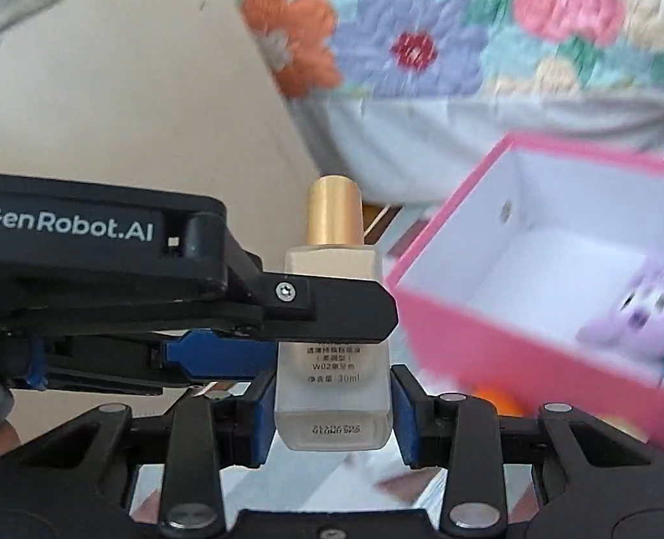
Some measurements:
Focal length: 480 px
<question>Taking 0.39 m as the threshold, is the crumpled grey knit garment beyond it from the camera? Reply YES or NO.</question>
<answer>I can't spot any crumpled grey knit garment.</answer>
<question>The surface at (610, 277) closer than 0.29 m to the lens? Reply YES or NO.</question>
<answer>NO</answer>
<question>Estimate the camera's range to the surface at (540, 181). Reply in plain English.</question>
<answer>The camera's distance to the surface at (540, 181) comes out to 0.419 m.</answer>
